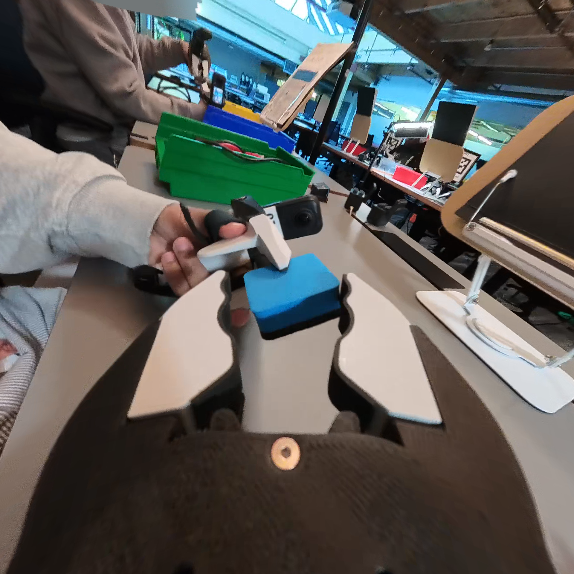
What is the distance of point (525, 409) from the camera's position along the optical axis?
0.290 metres

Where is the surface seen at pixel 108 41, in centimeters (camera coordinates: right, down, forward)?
(-49.1, -67.5, 66.2)

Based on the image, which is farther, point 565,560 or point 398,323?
point 565,560

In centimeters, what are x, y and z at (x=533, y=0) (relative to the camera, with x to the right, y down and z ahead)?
(344.3, -401.1, 336.8)

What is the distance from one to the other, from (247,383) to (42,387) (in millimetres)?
136

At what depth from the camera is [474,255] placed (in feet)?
9.749

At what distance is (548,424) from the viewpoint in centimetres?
28.1

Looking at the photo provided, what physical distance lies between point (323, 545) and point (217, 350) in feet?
0.174

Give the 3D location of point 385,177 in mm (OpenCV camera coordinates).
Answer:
(848, -946, 2079)

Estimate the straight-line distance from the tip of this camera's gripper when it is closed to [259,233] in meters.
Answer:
0.037

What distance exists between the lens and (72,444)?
2.14 inches

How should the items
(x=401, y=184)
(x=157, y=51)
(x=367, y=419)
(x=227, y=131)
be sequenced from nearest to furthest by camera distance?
(x=367, y=419)
(x=227, y=131)
(x=157, y=51)
(x=401, y=184)

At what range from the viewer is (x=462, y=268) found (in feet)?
9.010

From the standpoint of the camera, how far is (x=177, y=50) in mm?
904

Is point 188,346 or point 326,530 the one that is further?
point 188,346

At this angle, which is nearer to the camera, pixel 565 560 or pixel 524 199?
pixel 565 560

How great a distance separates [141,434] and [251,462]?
0.093 feet

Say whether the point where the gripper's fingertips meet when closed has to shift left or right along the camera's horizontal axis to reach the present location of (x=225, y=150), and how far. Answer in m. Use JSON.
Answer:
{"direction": "left", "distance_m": 0.103}

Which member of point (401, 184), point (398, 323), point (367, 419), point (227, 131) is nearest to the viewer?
point (367, 419)

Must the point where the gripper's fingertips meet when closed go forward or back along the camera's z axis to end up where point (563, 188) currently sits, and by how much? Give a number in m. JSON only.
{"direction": "forward", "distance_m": 0.150}

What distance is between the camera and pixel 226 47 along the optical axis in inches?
189.31

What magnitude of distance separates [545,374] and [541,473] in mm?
202

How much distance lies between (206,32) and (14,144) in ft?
3.338

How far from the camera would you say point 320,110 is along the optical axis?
364.8 cm

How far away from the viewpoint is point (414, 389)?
0.224 feet

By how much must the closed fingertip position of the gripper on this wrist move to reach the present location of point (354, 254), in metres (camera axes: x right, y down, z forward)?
(0.140, -0.060, 0.352)

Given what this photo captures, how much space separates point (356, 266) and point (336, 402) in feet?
1.317
